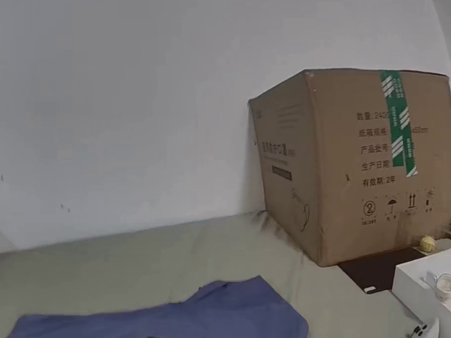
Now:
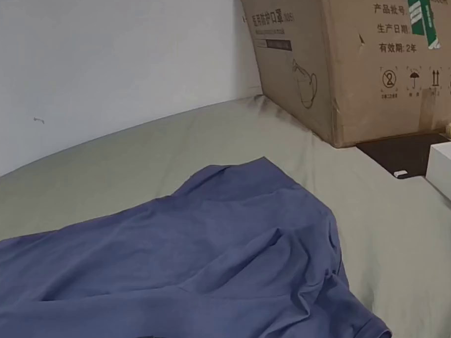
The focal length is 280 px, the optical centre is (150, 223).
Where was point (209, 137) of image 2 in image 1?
[215, 250]
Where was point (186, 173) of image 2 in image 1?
[194, 282]
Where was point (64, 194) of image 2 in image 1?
[87, 284]
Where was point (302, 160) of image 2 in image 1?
[290, 278]
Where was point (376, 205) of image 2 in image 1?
[344, 318]
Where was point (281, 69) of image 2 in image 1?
[282, 193]
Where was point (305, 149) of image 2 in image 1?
[294, 268]
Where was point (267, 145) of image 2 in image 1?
[263, 264]
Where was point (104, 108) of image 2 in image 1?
[125, 208]
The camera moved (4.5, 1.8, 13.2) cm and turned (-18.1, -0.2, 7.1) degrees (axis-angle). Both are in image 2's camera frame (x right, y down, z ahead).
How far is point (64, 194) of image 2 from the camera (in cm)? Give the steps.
Same point in image 1: (87, 284)
Lens distortion: small
Corrected for the turn = (87, 284) rotated by (18.1, 0.2, -7.1) degrees = (92, 202)
Parallax in x = 92 - 64 = 28 px
Pixels from centre = 92 - 150 = -58 px
Depth = (focal length * move right - pixels from centre * move ahead) / parallax = (280 * 4.5 - (-58) * 13.2) / 28 = (1260 - (-765.6)) / 28 = 2025.6 / 28 = 72.3 cm
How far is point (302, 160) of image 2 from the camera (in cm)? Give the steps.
Same point in image 1: (290, 278)
Lens distortion: too large to triangulate
Depth: about 50.3 cm
